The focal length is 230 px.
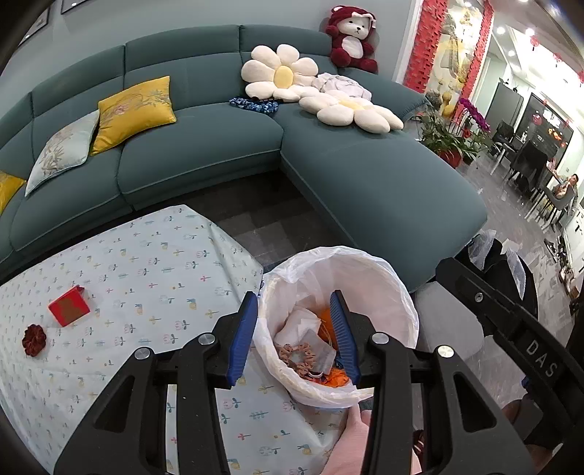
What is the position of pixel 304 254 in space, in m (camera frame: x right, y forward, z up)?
(0.018, 0.360, -0.028)

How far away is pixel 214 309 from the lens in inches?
12.46

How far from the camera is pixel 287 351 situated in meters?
0.399

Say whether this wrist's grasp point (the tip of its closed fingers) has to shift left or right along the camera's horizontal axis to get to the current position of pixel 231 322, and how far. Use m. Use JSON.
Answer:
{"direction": "left", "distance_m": 0.028}

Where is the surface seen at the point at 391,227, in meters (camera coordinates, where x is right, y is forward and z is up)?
(0.261, 0.560, 0.025)

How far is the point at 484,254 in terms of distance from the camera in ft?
2.321

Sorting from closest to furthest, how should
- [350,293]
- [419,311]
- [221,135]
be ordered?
[350,293] → [419,311] → [221,135]

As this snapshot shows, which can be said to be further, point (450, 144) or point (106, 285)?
point (450, 144)

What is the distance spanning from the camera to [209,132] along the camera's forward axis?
2.521 ft

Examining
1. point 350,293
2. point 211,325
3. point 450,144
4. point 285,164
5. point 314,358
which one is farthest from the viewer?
point 450,144

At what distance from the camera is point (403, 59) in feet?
3.573

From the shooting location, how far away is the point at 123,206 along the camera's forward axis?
70.5 cm

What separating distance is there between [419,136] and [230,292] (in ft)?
5.986

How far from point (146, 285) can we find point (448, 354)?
1.331 ft

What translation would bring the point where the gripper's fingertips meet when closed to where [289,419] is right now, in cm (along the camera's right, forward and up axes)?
(-0.4, 9.3, -20.5)

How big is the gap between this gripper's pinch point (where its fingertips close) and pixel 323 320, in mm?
379

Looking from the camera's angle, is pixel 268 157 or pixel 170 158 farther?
pixel 268 157

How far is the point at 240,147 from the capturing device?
2.666ft

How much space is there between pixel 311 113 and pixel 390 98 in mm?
648

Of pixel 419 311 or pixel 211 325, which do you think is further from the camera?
pixel 419 311

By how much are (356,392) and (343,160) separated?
66.3 centimetres

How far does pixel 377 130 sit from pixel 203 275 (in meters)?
0.840

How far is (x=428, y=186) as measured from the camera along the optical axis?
67.7 centimetres

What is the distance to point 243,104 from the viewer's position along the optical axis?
36.87 inches

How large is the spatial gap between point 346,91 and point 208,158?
3.100 ft

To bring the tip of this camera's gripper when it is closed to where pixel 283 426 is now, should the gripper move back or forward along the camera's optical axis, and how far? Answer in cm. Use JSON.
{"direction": "forward", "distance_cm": 8.6}

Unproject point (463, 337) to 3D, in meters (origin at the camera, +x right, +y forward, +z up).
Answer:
(0.510, 0.480, -0.299)
